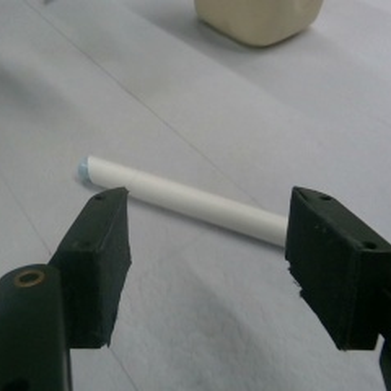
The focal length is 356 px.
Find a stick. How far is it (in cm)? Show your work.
Position in the image: (183, 199)
Edges: (179, 212), (187, 186)
Span in pixels = √((187 − 179)² + (212 − 186)²) = 27 px
Actual span ≈ 1.3 cm
Depth = focal length × actual span ÷ span in pixels = 356 × 1.3 ÷ 27 = 17.1 cm
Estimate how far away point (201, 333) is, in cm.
13.4
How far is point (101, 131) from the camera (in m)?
0.203
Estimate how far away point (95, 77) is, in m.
0.236
